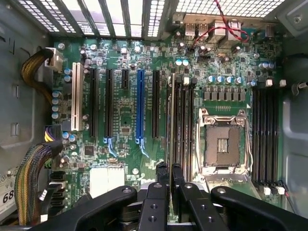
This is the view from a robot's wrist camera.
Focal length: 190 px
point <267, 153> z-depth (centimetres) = 27
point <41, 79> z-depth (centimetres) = 24
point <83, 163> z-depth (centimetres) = 25
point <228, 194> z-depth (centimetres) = 10
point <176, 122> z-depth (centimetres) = 26
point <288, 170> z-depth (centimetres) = 26
